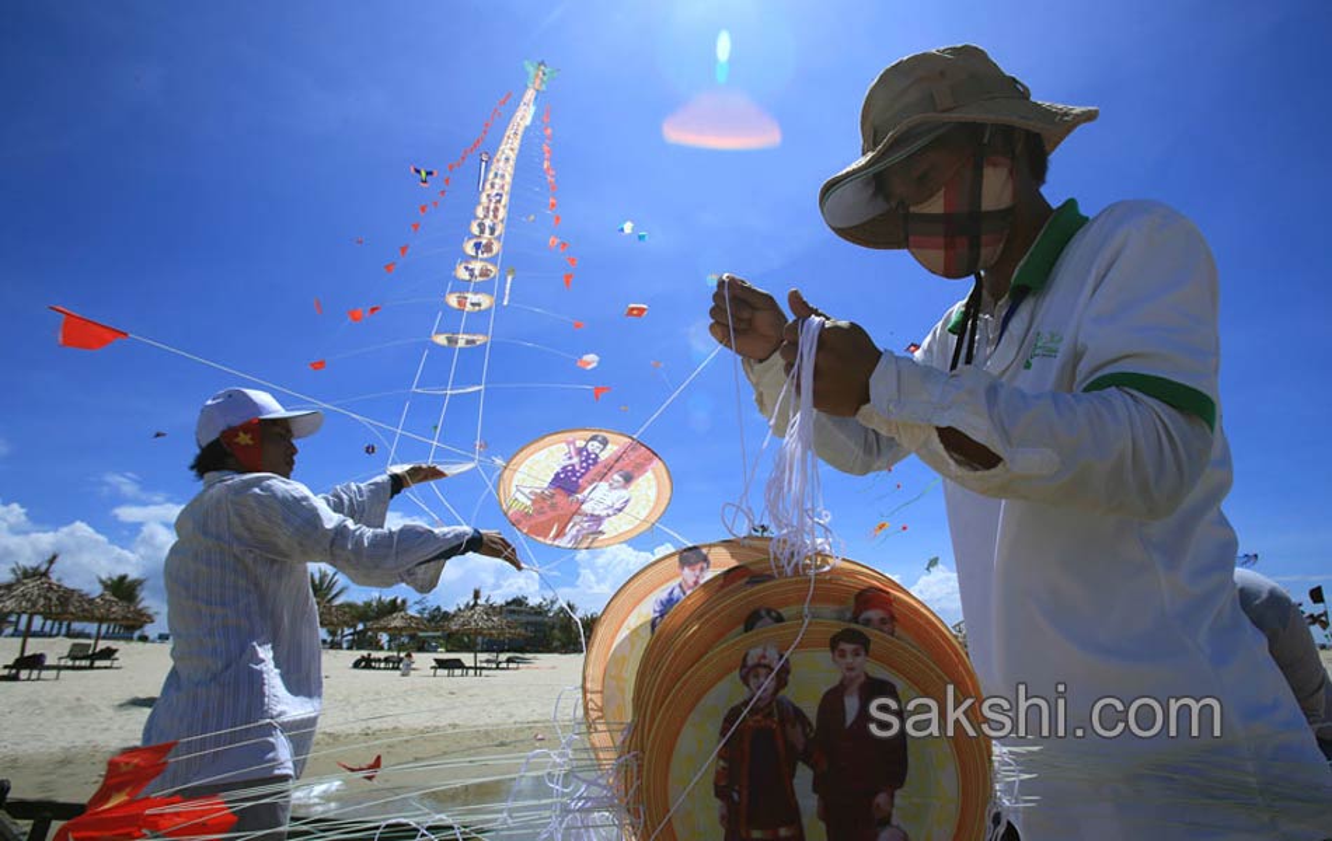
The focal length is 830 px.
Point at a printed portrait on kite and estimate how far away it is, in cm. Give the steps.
Location: (585, 488)
Opposite edges: (499, 492), (669, 485)
Size in pixels = √((669 - 499)² + (492 - 485)²) = 170 px
Physical size ≈ 35.8 cm
Distance = focal length × physical size / size in pixels = 830 × 35.8 / 170 = 174.8 cm
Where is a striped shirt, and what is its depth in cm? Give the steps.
Location: (267, 614)
Opposite edges: (160, 791), (351, 482)
Size in pixels = √((351 - 160)² + (791 - 482)²) = 363 px
Physical size ≈ 69.1 cm
Distance = focal length × physical size / size in pixels = 830 × 69.1 / 363 = 158.0 cm
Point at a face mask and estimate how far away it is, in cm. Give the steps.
Location: (963, 219)
Opposite edges: (927, 269), (1010, 157)
Size in pixels = √((1010 - 927)² + (269 - 157)²) = 139 px
Physical size ≈ 17.7 cm
Distance = focal length × physical size / size in pixels = 830 × 17.7 / 139 = 105.7 cm
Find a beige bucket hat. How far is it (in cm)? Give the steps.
Location: (923, 119)
Opposite edges: (819, 201), (1013, 77)
Size in pixels = √((1013 - 819)² + (201 - 77)²) = 230 px
Physical size ≈ 29.6 cm
Distance = focal length × physical size / size in pixels = 830 × 29.6 / 230 = 106.8 cm
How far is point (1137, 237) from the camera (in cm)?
86.2
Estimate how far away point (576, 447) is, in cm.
171.3
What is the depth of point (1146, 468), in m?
0.728
